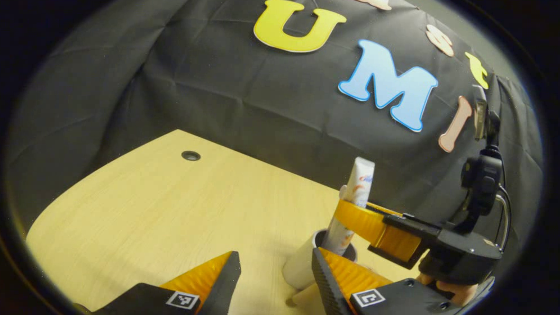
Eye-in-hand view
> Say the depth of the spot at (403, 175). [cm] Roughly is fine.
67cm.
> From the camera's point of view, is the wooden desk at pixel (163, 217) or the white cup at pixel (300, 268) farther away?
The wooden desk.
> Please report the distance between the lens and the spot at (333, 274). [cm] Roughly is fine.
9cm.
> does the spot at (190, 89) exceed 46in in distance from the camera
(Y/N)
N.
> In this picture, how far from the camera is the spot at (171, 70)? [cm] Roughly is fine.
61cm.
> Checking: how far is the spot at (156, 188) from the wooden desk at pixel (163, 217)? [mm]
103mm.
